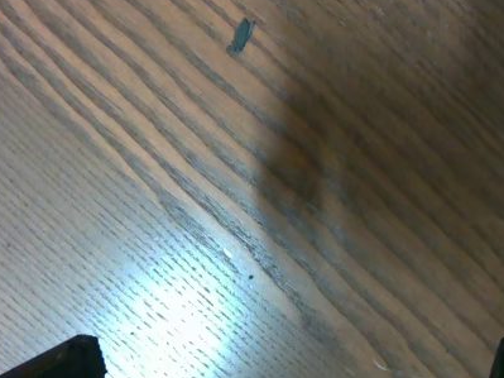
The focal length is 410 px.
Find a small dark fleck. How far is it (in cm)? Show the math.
Position in the image: (243, 34)
Edge pixels: (231, 53), (250, 21)
Apparent span = sqrt((250 - 231)^2 + (53 - 21)^2) = 37 px
True span ≈ 1.4 cm
Depth = focal length * true span / apparent span = 410 * 1.4 / 37 = 15.5 cm
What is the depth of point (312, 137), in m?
0.168
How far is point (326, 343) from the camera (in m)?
0.180
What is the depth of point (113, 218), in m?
0.176
